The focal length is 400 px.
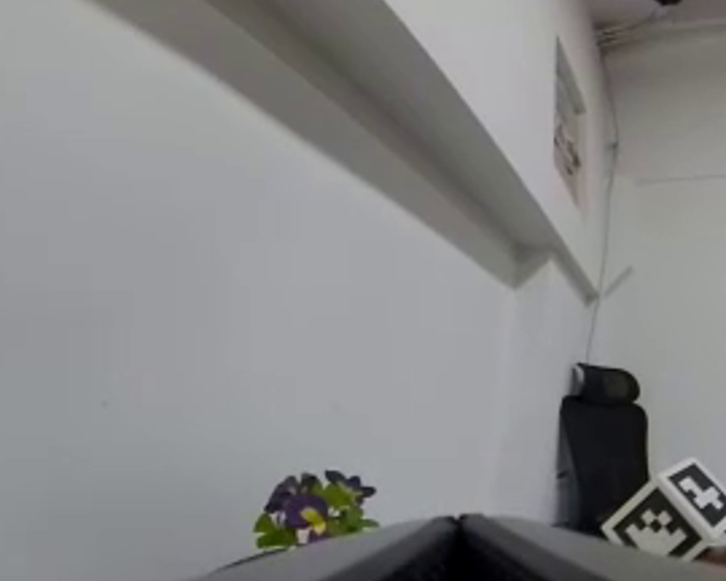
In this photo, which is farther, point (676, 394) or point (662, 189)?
point (662, 189)

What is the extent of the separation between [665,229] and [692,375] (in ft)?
2.286

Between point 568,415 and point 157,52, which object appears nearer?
point 157,52

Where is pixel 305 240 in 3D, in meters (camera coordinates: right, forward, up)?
(-0.089, 0.626, 0.077)

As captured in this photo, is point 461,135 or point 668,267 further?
point 668,267

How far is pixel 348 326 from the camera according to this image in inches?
27.37

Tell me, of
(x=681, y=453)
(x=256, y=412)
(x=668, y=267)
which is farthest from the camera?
(x=668, y=267)

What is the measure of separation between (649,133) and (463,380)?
1.768 meters

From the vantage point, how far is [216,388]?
20.06 inches

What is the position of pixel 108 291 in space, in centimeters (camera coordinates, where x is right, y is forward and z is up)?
(-27.6, 41.8, 0.2)

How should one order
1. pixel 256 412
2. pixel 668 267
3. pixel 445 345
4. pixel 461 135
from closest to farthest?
pixel 256 412, pixel 461 135, pixel 445 345, pixel 668 267

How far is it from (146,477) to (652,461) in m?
1.804

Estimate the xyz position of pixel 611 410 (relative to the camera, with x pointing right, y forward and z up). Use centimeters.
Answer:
(99.9, 138.9, -48.5)

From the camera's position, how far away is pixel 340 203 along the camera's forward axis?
0.684m

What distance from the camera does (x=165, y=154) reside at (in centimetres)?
46.4

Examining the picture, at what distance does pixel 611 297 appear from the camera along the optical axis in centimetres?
164.2

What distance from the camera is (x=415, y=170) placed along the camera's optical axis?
33.21 inches

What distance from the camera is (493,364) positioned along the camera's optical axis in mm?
1143

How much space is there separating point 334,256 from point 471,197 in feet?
1.710

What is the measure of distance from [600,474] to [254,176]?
4.899 ft

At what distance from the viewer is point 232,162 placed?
53.4 centimetres

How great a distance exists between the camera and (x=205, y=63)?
1.622 feet

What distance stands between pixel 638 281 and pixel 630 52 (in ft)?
4.735
